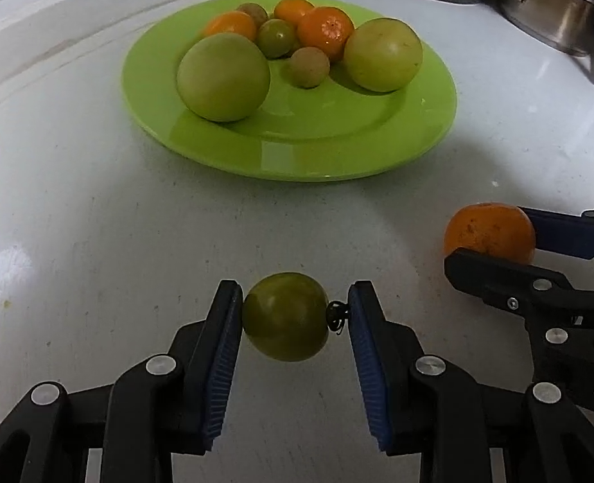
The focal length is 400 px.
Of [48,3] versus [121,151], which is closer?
[121,151]

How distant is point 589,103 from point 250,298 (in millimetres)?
384

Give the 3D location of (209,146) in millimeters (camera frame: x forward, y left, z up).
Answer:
(186, 43, 46)

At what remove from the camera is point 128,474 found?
5.3 cm

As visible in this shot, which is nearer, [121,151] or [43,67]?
[121,151]

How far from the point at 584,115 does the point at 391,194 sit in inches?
9.72

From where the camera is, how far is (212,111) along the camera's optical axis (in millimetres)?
194

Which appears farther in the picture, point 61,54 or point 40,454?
point 61,54

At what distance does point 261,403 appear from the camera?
0.141m

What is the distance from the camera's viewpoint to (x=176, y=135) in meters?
0.188

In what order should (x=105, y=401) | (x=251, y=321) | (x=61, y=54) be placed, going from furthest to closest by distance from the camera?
(x=61, y=54), (x=251, y=321), (x=105, y=401)

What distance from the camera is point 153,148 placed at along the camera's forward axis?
208mm

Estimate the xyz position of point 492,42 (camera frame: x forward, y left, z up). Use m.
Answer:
(0.338, -0.208, 0.202)

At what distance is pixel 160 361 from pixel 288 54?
9.23 inches

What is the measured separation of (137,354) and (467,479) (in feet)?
0.428

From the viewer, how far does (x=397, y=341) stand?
9.6cm

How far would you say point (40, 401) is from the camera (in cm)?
6.7

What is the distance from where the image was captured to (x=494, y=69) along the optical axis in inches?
11.89

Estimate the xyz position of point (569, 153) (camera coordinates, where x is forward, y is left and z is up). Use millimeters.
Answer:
(244, -209, 60)

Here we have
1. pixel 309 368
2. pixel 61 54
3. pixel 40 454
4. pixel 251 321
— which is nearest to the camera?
pixel 40 454

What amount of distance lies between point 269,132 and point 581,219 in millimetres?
169

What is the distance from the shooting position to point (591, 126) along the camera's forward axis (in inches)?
10.77

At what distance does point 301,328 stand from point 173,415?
5.0 centimetres
